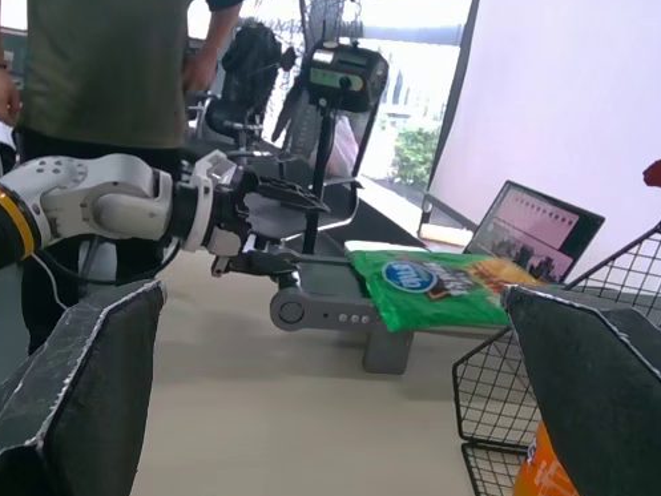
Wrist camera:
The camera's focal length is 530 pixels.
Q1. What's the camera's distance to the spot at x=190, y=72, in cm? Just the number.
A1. 117.6

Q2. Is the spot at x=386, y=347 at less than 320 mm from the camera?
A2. No

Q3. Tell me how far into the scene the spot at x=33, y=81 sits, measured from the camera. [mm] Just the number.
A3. 985

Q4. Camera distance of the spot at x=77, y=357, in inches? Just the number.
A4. 2.6

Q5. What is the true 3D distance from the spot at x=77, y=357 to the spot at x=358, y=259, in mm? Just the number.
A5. 485

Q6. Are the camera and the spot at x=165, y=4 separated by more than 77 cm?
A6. Yes

